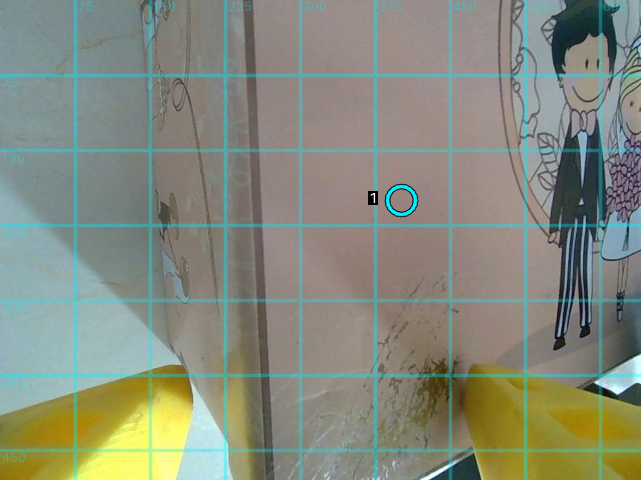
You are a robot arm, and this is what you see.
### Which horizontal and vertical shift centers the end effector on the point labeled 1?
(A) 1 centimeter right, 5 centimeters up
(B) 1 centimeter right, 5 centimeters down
(A) 1 centimeter right, 5 centimeters up

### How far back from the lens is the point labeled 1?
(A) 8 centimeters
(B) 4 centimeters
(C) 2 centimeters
(A) 8 centimeters

